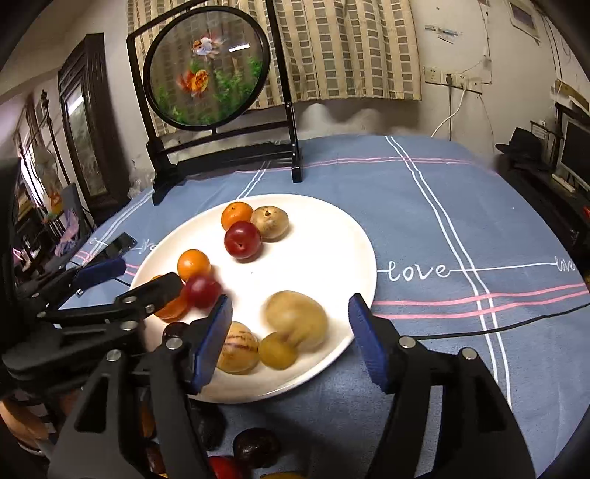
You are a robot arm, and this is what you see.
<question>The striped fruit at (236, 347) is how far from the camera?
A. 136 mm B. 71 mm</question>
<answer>A</answer>
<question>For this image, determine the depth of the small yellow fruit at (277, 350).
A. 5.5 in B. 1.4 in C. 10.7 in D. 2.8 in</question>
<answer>A</answer>
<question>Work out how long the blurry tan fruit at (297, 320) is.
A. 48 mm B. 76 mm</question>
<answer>A</answer>
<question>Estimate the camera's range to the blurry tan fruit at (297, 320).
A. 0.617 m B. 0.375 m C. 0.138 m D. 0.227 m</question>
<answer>C</answer>
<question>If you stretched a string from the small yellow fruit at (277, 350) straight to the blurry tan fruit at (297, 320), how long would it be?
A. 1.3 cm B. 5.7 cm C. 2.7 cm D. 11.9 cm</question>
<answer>C</answer>
